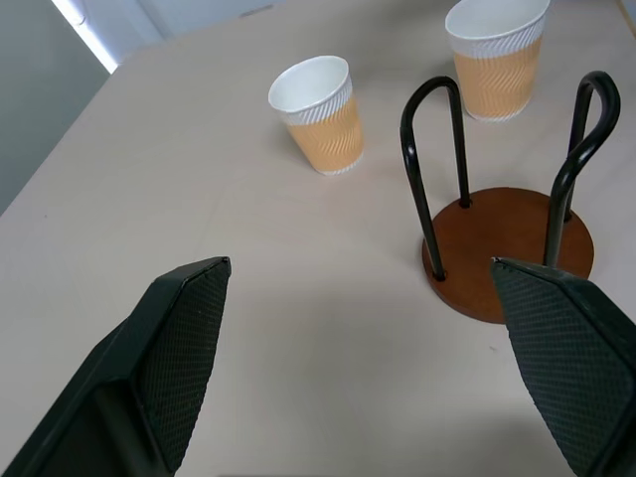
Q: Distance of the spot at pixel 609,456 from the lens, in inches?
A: Estimated at 2.5 in.
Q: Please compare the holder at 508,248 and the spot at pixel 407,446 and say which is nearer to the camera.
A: It looks like the spot at pixel 407,446 is nearer.
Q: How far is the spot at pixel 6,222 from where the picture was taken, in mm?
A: 563 mm, roughly.
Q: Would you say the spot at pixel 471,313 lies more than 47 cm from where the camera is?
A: No.
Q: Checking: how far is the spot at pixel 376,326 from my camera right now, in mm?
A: 272 mm.
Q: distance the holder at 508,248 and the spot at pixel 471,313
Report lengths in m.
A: I get 0.052 m.
